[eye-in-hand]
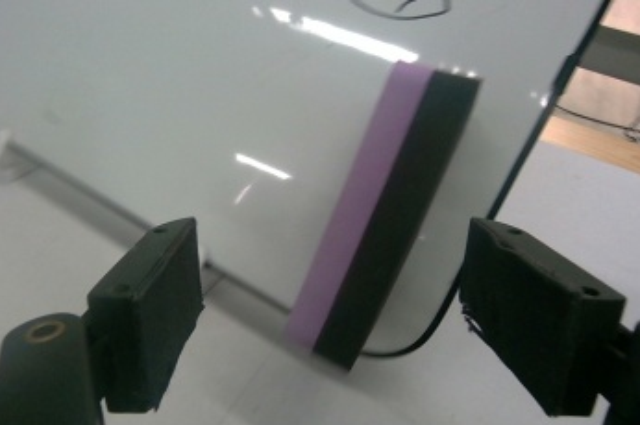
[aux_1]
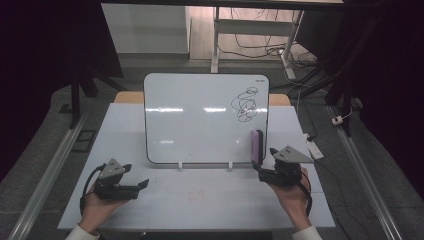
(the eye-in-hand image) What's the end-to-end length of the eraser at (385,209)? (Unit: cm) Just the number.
10.7
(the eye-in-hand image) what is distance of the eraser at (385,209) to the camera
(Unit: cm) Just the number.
13.7
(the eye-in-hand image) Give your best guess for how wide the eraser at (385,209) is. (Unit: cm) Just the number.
2.9
